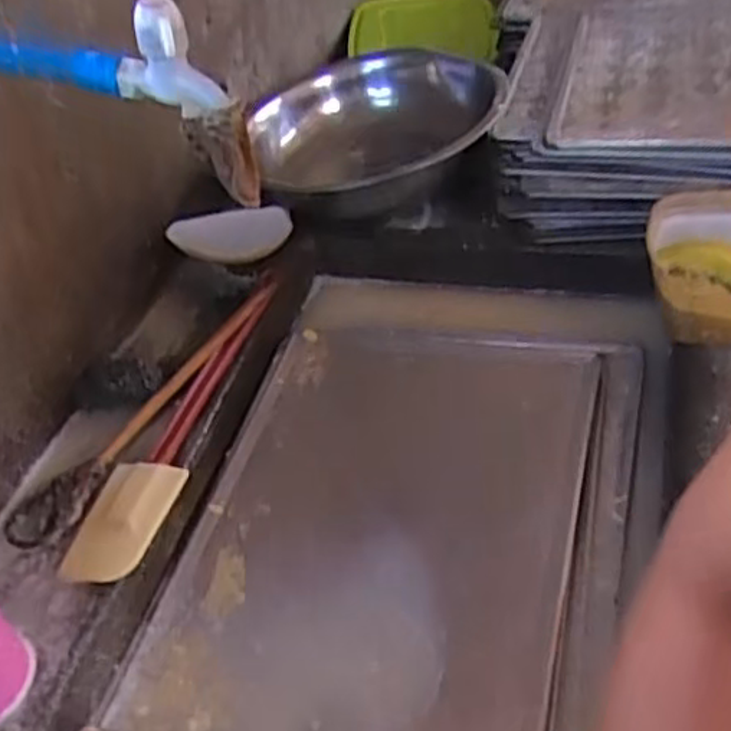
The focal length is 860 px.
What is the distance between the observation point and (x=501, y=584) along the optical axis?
0.704 meters

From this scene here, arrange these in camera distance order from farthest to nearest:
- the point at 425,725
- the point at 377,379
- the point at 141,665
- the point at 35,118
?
the point at 377,379 > the point at 35,118 > the point at 141,665 > the point at 425,725

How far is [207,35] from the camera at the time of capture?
3.273 ft

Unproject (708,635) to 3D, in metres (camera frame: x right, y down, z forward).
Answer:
(0.148, 0.117, 0.360)

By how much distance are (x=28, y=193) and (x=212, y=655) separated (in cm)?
42.2

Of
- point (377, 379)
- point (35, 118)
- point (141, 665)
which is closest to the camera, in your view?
point (141, 665)

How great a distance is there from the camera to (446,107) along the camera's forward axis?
1.066m

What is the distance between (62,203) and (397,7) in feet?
2.464

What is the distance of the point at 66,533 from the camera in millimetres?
732

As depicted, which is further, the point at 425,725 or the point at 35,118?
the point at 35,118

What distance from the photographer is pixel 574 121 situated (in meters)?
0.919

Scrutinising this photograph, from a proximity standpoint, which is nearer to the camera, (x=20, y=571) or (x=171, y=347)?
(x=20, y=571)

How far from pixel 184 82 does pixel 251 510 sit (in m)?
0.382

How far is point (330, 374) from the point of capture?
87.5 cm

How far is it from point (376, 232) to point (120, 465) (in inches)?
15.64

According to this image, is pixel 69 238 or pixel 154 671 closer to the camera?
pixel 154 671

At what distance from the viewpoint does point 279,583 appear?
2.385 feet

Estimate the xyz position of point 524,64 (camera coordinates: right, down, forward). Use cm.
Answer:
(19.0, -35.7, 102.5)

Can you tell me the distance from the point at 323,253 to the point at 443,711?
54.1cm

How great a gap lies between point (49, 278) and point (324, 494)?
317 millimetres

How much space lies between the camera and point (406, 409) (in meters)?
0.847

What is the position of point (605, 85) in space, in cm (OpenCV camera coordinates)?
(26.8, -31.2, 95.8)

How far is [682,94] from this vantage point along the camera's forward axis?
2.991 ft
